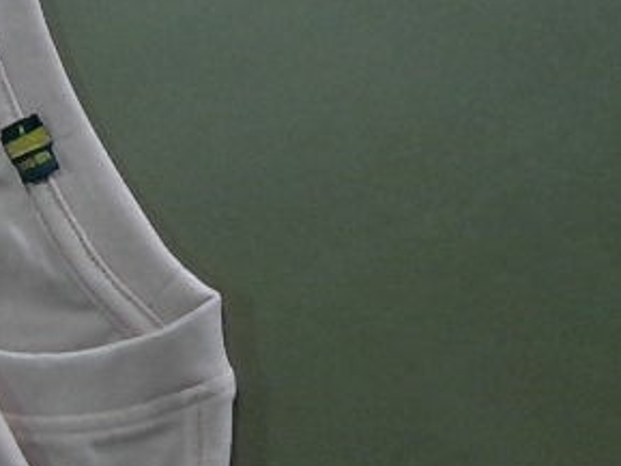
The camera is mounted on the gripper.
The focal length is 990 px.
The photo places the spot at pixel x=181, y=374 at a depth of twenty-five centimetres.
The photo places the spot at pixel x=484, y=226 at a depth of twenty-five centimetres.
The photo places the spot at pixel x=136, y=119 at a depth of twenty-six centimetres.
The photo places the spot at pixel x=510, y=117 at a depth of twenty-five centimetres.
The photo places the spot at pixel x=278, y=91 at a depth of twenty-six centimetres.
